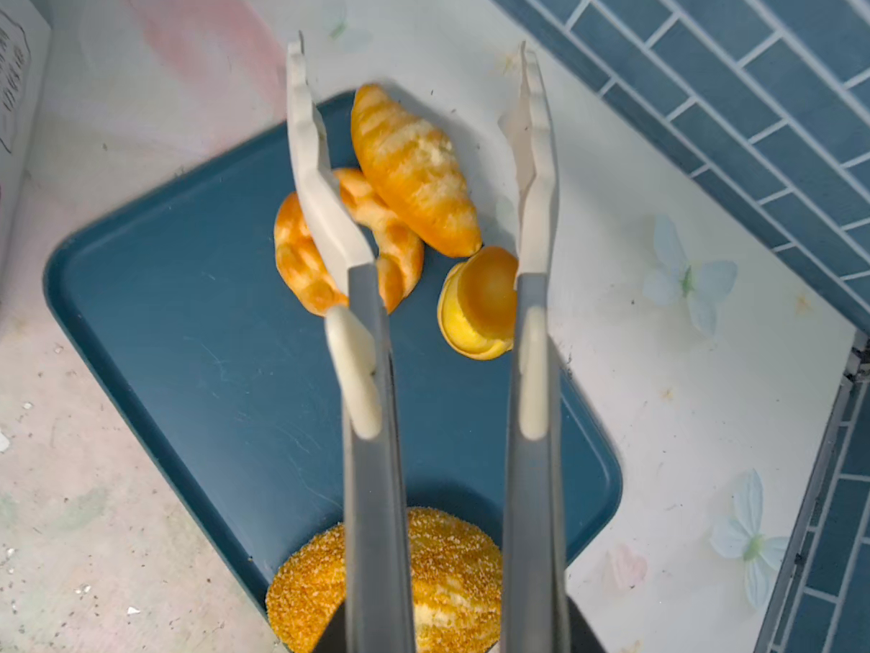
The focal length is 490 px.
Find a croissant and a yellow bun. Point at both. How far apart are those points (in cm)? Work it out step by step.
Croissant: pixel (405, 153), depth: about 32.2 cm
Yellow bun: pixel (458, 564), depth: about 30.8 cm
Offset across the image: about 25.0 cm
Depth offset = 32.2 - 30.8 = 1.4 cm
Distance = sqrt(offset across the image^2 + depth offset^2) = sqrt(25.0^2 + 1.4^2) = 25.0 cm
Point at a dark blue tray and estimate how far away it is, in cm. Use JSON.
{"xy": [199, 343], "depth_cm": 33.0}
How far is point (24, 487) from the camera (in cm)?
29.8
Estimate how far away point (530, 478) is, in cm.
7.4
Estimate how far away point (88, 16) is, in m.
0.334
